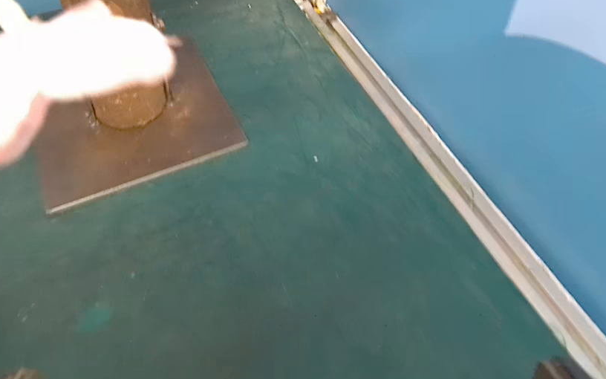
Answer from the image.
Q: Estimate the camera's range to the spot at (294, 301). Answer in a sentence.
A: The camera is 30.5 centimetres from the spot at (294, 301).
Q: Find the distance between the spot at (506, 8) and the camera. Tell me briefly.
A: Estimated at 35.3 centimetres.
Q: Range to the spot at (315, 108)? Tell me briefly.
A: About 40.5 centimetres from the camera.
